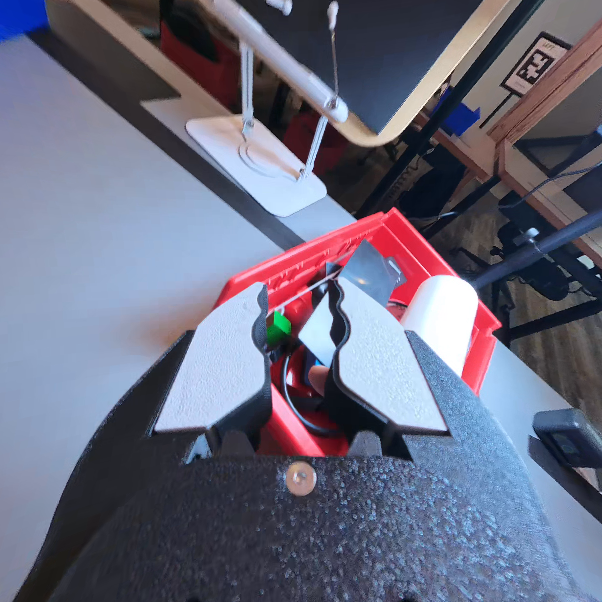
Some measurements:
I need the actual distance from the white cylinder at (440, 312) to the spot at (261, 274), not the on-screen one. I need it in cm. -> about 19.1 cm
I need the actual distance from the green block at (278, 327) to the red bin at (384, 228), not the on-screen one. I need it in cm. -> about 23.0 cm
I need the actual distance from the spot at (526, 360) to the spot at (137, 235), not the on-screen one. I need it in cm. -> about 257.0 cm
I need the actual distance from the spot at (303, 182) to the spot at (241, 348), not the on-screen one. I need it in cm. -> about 45.1 cm
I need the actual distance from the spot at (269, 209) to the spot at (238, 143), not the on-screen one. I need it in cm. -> about 15.3 cm
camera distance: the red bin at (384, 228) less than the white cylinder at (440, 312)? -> no
